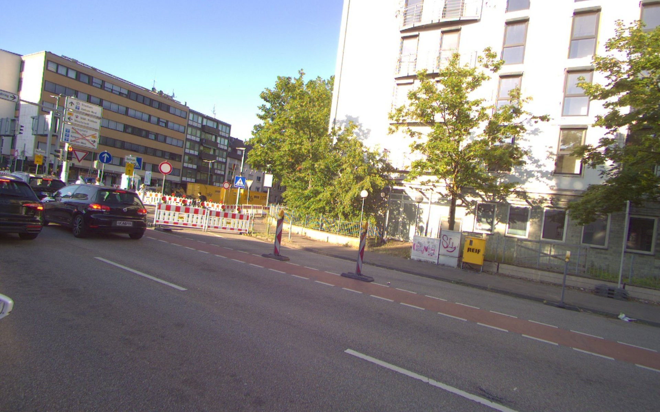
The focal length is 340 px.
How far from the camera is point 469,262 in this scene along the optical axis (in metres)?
12.9

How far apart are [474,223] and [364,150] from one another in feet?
26.0

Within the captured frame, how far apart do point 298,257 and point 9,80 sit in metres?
64.0

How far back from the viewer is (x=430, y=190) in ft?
58.0

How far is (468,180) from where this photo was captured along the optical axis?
14418 millimetres

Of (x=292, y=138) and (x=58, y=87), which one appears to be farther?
(x=58, y=87)

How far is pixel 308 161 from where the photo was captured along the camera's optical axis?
71.5ft

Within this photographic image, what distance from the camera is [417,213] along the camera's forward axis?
20.0 m

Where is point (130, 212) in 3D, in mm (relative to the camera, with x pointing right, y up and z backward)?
(-5784, 79, -9762)

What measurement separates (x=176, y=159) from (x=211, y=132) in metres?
9.44

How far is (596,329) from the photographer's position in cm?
691

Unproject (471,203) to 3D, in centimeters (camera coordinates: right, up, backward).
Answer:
(767, 63, -1856)

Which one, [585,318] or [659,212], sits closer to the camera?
[585,318]

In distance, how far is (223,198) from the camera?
47041mm

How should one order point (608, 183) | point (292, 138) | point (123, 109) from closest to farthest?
point (608, 183)
point (292, 138)
point (123, 109)

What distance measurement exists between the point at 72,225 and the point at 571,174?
2029 centimetres

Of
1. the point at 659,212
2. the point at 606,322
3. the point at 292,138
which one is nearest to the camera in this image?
the point at 606,322

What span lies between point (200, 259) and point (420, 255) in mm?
8952

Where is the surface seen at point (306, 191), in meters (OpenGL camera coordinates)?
(-1.57, 1.47, -21.49)

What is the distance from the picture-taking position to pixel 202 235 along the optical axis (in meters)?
14.7

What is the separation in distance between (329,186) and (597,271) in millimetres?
12509

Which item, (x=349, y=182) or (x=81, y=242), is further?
(x=349, y=182)

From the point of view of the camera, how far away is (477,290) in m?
9.93
